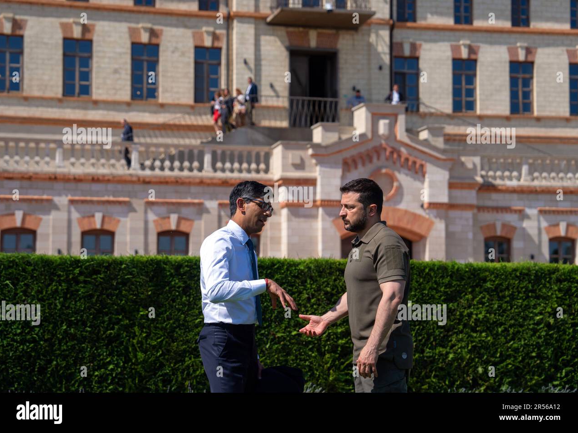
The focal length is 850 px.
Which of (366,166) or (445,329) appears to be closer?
(445,329)

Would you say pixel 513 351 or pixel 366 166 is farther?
pixel 366 166

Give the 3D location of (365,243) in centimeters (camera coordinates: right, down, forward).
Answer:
(64, 23, 711)

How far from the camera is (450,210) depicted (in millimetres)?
26113

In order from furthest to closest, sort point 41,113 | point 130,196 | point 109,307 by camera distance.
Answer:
point 41,113 > point 130,196 > point 109,307

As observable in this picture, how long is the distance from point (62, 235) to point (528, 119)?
20736 mm

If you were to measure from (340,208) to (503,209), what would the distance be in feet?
19.1

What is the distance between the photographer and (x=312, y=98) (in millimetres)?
32376

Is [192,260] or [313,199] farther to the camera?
[313,199]

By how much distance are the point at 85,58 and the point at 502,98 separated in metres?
17.2

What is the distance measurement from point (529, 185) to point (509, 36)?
11392 mm

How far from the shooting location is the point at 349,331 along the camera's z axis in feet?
45.1

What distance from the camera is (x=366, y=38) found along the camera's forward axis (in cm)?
3478

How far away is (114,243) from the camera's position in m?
24.9

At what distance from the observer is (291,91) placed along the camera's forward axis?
34.5m

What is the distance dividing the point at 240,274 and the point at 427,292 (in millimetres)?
7346

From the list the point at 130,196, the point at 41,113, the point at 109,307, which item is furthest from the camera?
the point at 41,113

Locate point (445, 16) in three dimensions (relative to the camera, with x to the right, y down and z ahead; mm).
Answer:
(6616, -8423, 35755)

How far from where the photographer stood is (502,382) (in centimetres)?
1415

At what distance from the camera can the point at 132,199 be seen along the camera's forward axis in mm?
25043

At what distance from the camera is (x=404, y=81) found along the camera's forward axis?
35.4 meters

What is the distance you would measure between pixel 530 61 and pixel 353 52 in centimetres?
780

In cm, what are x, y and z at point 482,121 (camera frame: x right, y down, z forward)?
(807, -397, 3544)
